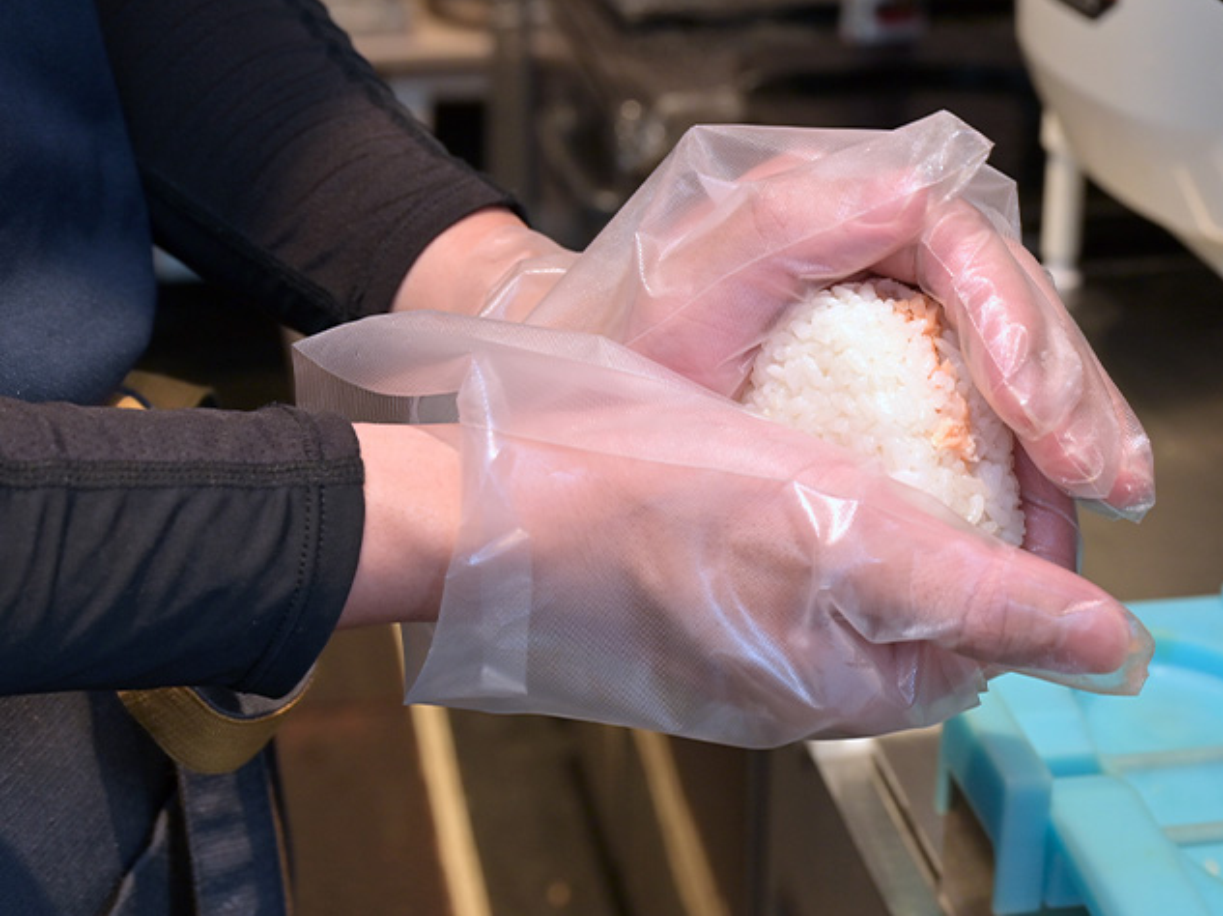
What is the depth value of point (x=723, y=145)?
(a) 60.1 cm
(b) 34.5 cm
(a) 60.1 cm
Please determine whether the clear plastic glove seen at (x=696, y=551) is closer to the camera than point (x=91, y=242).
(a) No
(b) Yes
(b) Yes
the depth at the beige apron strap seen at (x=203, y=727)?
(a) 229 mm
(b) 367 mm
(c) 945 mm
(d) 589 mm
(d) 589 mm
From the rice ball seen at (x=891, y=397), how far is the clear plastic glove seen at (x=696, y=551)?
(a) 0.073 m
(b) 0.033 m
(a) 0.073 m
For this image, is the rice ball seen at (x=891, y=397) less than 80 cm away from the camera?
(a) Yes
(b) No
(a) Yes
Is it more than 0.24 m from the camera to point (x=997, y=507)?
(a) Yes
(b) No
(a) Yes
